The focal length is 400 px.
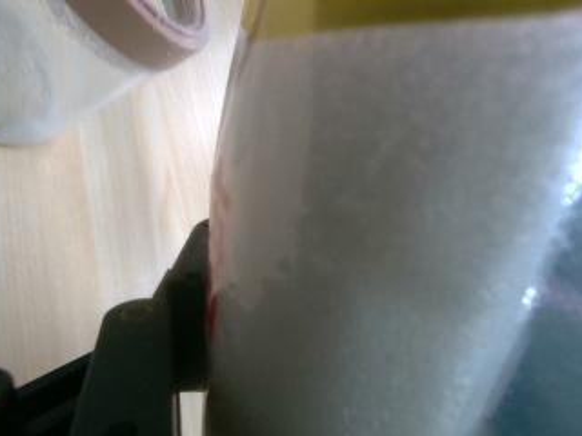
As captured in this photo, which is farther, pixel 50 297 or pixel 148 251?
pixel 148 251

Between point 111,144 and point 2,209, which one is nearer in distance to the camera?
point 2,209

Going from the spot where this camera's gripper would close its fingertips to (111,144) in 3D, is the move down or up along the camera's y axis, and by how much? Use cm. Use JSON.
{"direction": "up", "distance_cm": 4.8}

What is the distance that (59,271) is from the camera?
16.4 cm

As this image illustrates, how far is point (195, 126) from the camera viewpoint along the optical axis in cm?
31.4

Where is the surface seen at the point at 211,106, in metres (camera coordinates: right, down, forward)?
(-0.071, -0.101, 0.353)

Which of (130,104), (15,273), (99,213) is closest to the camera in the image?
(15,273)

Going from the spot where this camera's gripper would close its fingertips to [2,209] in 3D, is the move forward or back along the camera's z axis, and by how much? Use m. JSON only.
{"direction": "forward", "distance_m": 0.037}

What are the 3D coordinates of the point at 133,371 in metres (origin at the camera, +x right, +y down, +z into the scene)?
(-0.024, 0.023, 0.059)

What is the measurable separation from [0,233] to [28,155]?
4.0cm

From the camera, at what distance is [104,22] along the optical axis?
0.371 ft

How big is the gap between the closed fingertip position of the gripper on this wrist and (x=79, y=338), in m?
0.12

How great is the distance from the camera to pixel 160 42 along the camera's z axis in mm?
124

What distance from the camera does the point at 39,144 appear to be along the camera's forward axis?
0.17 meters

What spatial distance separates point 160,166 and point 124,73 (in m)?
0.12

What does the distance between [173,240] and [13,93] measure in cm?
12.2

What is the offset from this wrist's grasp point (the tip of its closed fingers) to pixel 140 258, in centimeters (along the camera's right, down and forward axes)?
(-8.6, 1.6, 9.9)

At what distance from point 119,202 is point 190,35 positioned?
0.354ft

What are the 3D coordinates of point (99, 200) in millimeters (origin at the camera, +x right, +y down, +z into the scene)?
(-98, -9, 197)

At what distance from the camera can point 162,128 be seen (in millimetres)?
270

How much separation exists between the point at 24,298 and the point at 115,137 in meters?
0.11

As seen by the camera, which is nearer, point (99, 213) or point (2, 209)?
point (2, 209)

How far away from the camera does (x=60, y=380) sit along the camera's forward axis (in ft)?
0.21

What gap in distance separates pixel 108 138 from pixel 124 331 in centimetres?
17.8

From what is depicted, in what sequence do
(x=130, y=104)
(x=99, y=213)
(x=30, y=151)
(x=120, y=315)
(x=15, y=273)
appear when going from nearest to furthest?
(x=120, y=315), (x=15, y=273), (x=30, y=151), (x=99, y=213), (x=130, y=104)

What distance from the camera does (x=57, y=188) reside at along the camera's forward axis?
6.93 inches

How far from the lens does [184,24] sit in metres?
0.15
